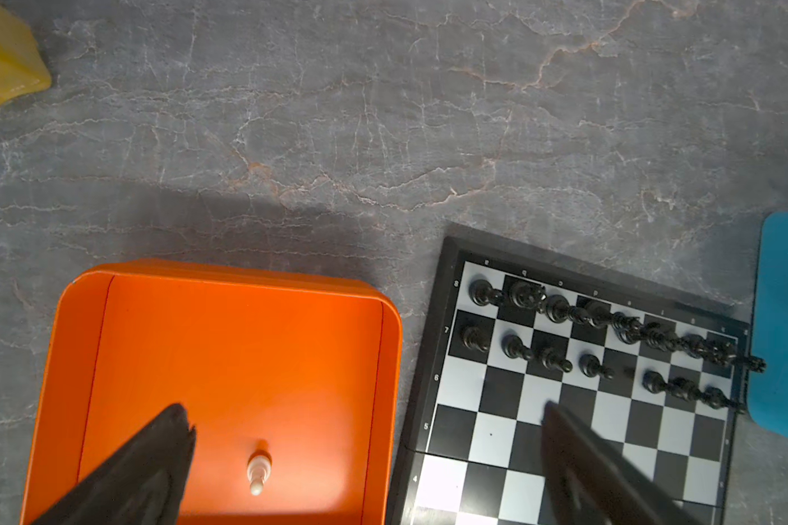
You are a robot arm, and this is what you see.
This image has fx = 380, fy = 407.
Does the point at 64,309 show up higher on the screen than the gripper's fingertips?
Yes.
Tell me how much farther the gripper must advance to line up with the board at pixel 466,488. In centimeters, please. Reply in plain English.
In the gripper's forward direction, the gap from the tips to the board at pixel 466,488 measures 9.3 centimeters.
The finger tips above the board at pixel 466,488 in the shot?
Yes.
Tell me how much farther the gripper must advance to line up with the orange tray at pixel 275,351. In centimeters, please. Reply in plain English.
In the gripper's forward direction, the gap from the tips to the orange tray at pixel 275,351 measures 13.1 centimeters.
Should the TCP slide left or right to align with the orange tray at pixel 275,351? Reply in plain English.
Horizontally, the orange tray at pixel 275,351 is offset from the gripper to the left.
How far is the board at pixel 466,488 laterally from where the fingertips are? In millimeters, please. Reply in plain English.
To be in line with the board at pixel 466,488, the fingertips should slide 73 millimeters to the right.
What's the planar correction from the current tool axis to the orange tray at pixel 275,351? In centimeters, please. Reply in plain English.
The in-plane displacement from the gripper axis to the orange tray at pixel 275,351 amounts to 6.1 centimeters to the left and 11.2 centimeters down.
